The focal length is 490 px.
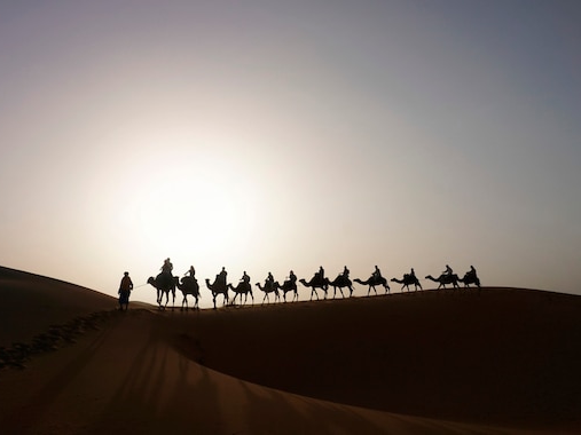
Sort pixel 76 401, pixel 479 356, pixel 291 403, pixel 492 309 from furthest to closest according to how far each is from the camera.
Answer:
pixel 492 309 > pixel 479 356 > pixel 291 403 > pixel 76 401

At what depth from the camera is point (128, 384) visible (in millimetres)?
12374

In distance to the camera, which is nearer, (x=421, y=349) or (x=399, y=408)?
(x=399, y=408)

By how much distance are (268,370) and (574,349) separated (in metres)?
14.3

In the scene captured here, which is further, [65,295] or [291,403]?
[65,295]

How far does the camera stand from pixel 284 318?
26.5 meters

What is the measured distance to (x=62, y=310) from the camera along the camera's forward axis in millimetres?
19575

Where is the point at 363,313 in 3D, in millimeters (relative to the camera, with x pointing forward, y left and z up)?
(27716, -4180, -5465)

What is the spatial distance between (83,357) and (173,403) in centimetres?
458

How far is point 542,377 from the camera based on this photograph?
20222 millimetres

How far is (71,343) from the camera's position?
15.7 m

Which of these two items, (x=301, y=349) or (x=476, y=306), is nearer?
(x=301, y=349)

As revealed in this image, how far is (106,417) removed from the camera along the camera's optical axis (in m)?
10.1

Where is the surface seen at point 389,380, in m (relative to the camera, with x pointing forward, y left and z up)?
(20.06, -4.06, -6.74)

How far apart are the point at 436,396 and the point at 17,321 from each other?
15.4m

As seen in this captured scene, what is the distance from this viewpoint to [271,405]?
40.4 ft

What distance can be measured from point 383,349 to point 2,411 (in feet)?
54.3

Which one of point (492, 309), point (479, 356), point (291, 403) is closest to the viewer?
point (291, 403)

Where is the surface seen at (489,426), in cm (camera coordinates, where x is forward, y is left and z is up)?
(1548, -634, -666)

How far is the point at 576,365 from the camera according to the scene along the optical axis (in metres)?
21.1

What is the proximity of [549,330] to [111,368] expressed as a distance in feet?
69.9

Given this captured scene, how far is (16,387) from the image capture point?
11.2 metres

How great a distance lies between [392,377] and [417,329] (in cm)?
529
